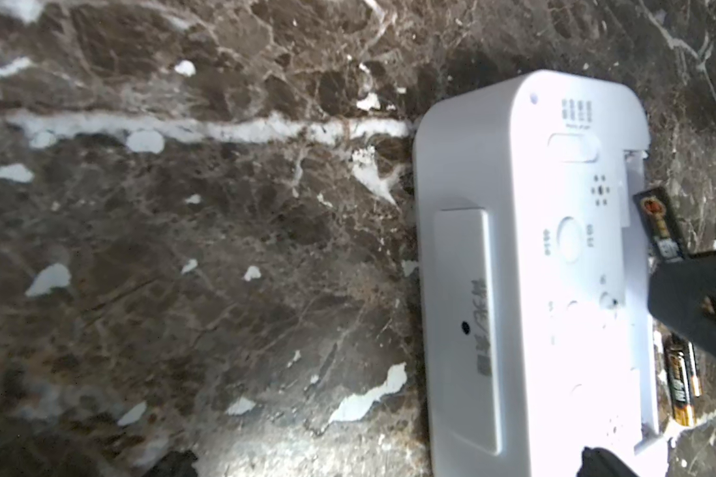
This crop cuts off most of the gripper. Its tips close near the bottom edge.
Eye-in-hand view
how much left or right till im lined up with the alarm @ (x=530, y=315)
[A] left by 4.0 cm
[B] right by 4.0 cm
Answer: B
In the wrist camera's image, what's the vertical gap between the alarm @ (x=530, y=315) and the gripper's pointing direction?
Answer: up by 1.5 cm
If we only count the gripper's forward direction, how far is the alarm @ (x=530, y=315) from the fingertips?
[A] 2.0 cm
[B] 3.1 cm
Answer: B
